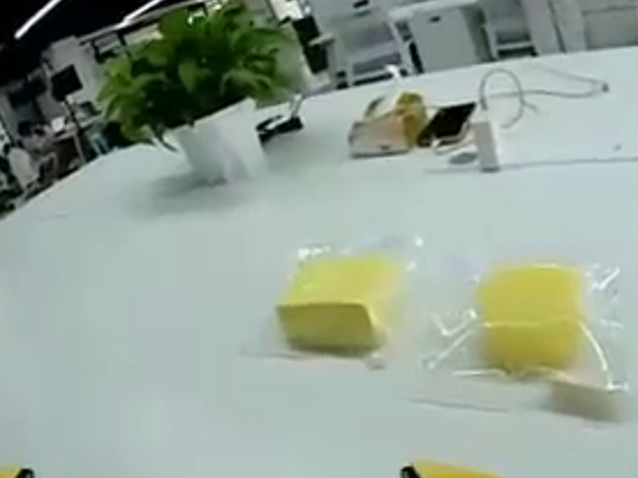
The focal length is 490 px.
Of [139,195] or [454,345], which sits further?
[139,195]

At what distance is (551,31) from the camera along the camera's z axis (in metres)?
2.508

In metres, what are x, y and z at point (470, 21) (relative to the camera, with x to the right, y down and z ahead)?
(1.076, -1.440, 2.953)

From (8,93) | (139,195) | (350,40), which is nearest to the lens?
(139,195)

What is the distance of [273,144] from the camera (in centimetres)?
103.5

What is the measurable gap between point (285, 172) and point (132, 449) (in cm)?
57.4

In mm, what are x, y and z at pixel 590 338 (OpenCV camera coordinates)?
(183, 61, 283)

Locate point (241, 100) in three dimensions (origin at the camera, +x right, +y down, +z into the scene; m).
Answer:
(-0.133, -0.251, 0.847)

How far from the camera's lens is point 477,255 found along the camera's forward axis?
436 mm

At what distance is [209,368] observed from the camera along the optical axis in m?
0.410

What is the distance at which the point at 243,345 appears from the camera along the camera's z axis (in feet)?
1.396

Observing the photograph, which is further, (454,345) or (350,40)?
(350,40)

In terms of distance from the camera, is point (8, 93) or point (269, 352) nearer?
point (269, 352)

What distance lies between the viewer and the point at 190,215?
0.798 m

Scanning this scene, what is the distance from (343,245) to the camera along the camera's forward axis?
534 mm

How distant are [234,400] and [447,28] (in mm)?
3180

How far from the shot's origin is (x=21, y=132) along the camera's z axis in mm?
4969

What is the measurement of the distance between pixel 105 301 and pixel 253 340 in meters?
0.290

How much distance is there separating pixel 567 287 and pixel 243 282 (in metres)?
0.344

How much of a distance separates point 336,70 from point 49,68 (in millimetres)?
3510

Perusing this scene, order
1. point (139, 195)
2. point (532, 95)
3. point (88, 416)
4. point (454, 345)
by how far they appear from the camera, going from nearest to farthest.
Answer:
point (454, 345) → point (88, 416) → point (532, 95) → point (139, 195)

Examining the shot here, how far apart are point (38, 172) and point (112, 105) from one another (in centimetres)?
517.6

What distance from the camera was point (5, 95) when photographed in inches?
182.86
